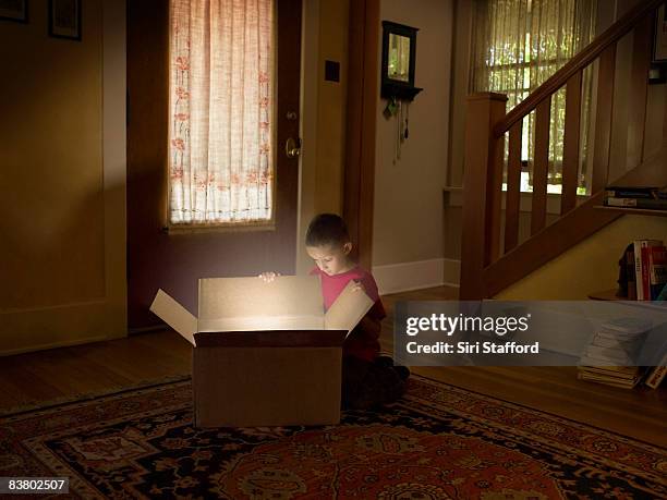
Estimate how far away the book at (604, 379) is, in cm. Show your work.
Edge pixels: (577, 377), (637, 382)
True span ≈ 23.7 cm
Span in pixels = √((637 - 577)² + (382 - 377)²) = 60 px
Focal length ≈ 760 px
Distance = focal length × true span / span in pixels = 760 × 23.7 / 60 = 300.2 cm
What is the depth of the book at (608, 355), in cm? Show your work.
Edge pixels: (581, 356), (632, 354)
True span ≈ 20.3 cm
Span in pixels = √((632 - 581)² + (356 - 354)²) = 51 px
Distance = focal length × true span / span in pixels = 760 × 20.3 / 51 = 302.5 cm
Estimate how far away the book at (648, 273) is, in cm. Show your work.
Edge pixels: (650, 239), (650, 300)
True span ≈ 24.1 cm
Span in pixels = 300 - 239 = 61 px
Distance = focal length × true span / span in pixels = 760 × 24.1 / 61 = 300.3 cm
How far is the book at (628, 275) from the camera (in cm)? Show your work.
Edge pixels: (629, 244), (630, 300)
True span ≈ 22.3 cm
Span in pixels = √((630 - 629)² + (300 - 244)²) = 56 px
Distance = focal length × true span / span in pixels = 760 × 22.3 / 56 = 302.6 cm
